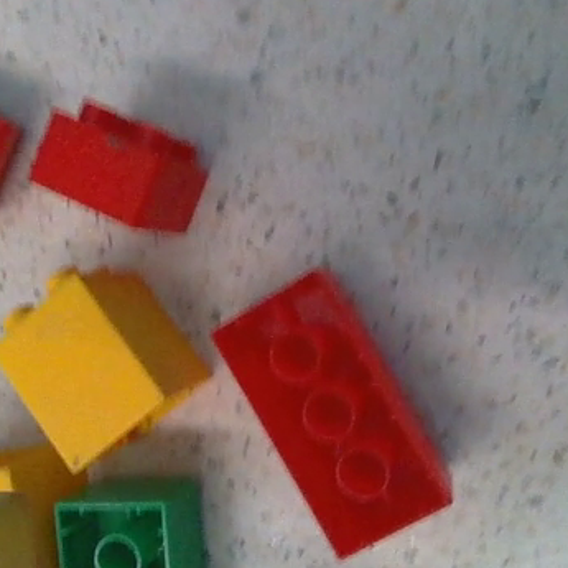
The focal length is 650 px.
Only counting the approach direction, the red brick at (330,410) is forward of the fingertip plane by 5.9 cm.
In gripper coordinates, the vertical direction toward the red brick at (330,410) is down.
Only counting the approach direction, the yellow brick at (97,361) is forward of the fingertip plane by 6.4 cm.
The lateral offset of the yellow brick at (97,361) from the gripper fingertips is 5.8 cm left.
